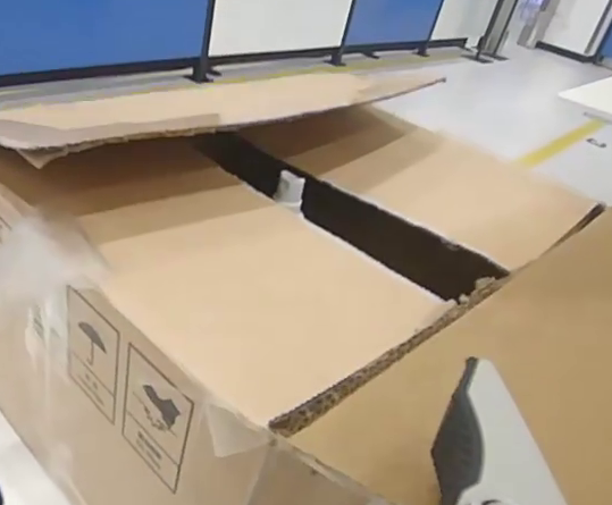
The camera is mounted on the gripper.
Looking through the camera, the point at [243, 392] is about 14.4 centimetres away.
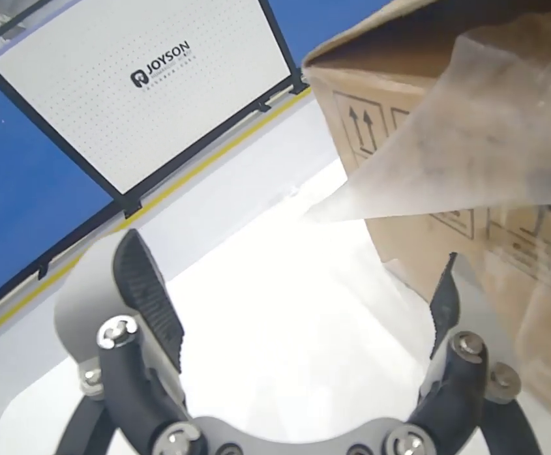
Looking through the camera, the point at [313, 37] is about 223.8 centimetres away.
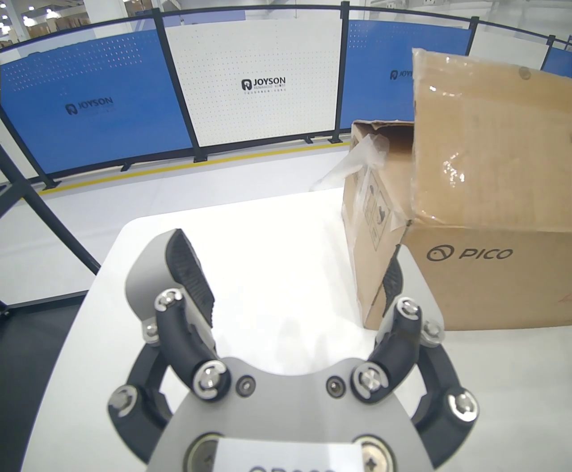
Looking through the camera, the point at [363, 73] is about 203.6 centimetres away.
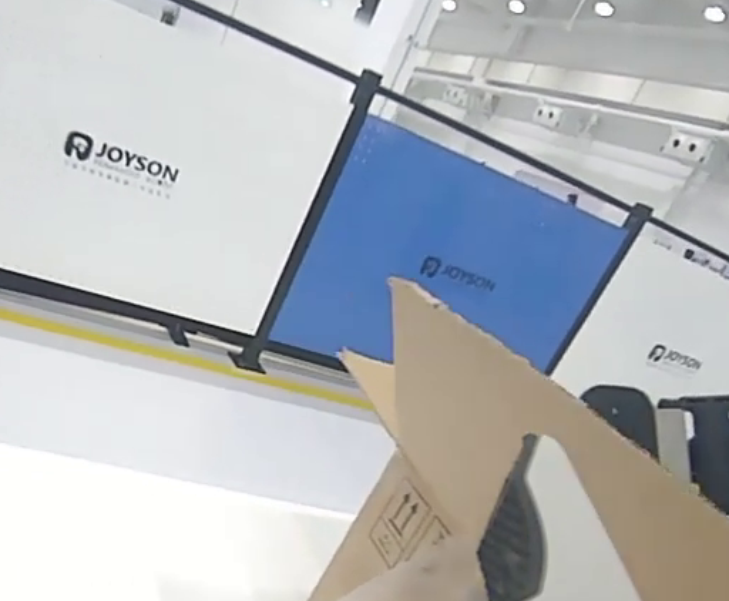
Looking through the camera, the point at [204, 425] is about 216.0 centimetres away.
